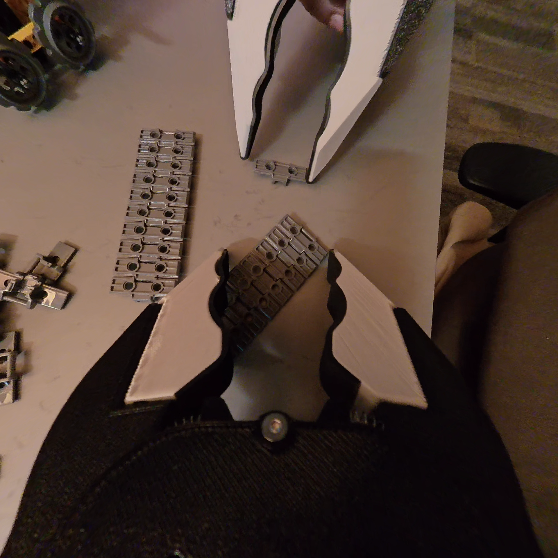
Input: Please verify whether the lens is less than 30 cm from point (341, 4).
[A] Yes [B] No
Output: A
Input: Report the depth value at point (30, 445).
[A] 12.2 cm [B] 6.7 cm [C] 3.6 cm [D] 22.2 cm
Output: A
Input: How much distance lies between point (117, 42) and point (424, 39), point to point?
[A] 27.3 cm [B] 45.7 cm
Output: A
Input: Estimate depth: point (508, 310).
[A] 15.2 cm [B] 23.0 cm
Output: A
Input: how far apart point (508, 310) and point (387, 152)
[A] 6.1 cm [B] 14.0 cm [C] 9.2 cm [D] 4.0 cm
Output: B
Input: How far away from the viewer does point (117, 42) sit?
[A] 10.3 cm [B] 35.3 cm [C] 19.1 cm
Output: C
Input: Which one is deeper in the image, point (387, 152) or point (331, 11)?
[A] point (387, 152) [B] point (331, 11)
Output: A
